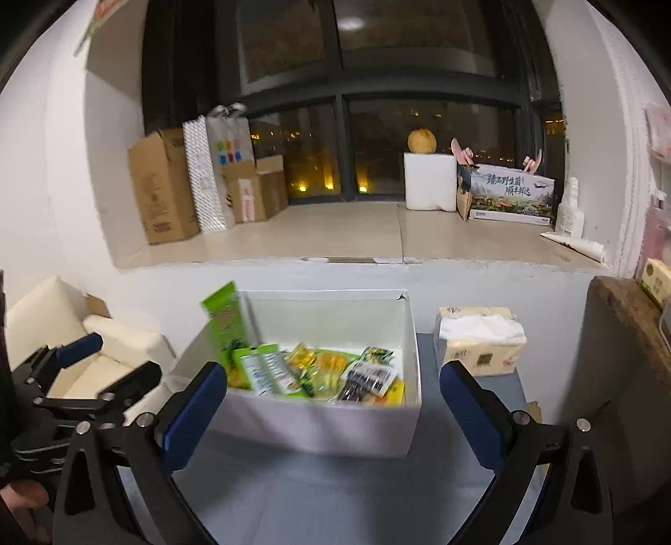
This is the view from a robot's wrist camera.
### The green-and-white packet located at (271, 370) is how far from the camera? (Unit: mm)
About 351 mm.

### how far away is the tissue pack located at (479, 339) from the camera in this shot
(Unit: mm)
About 308 mm.

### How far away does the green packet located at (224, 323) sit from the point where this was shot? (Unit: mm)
About 359 mm.

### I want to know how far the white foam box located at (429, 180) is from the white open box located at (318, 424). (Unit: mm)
About 715 mm.

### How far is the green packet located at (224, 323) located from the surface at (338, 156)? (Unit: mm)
About 773 mm.

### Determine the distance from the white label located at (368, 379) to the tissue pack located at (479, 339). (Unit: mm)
About 163 mm.

